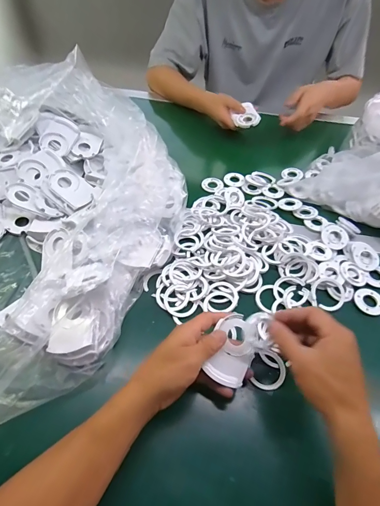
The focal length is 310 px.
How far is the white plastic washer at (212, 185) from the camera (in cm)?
64.5
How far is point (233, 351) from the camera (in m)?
0.369
